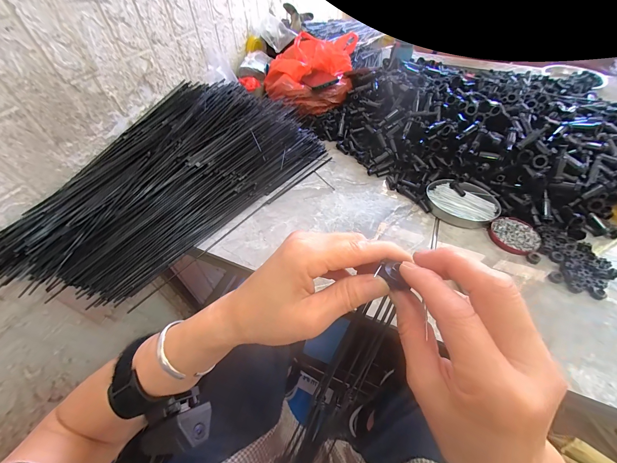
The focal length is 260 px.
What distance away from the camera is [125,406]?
0.22 m

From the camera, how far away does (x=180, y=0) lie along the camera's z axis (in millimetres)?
590

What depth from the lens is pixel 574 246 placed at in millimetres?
466

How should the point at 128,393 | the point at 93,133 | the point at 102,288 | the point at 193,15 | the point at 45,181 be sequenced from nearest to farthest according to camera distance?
the point at 128,393
the point at 102,288
the point at 45,181
the point at 93,133
the point at 193,15

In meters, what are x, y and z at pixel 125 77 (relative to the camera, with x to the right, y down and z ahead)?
(-0.378, -0.317, 0.540)

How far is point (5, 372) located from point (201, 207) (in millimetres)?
497

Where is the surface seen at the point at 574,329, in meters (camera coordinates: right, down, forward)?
(0.391, 0.144, 0.384)

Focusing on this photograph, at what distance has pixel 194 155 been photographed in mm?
544

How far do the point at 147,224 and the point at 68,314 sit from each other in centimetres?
33.9

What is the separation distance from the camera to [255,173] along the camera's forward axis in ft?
1.83

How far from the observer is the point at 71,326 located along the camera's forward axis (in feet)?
1.97

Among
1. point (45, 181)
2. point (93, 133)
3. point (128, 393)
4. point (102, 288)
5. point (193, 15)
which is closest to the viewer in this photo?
point (128, 393)

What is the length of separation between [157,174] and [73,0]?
293 mm

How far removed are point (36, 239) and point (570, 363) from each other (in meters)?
0.82

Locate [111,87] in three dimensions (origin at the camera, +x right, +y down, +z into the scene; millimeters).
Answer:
(-394, -288, 523)

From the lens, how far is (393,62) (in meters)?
0.78

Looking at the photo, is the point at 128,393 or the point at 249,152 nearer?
the point at 128,393

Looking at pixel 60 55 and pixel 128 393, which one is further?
pixel 60 55

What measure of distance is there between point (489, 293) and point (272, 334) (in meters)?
0.13

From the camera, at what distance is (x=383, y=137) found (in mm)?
632

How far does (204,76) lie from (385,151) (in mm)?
535

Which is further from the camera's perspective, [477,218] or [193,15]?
[193,15]

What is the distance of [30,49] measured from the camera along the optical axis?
40.1cm
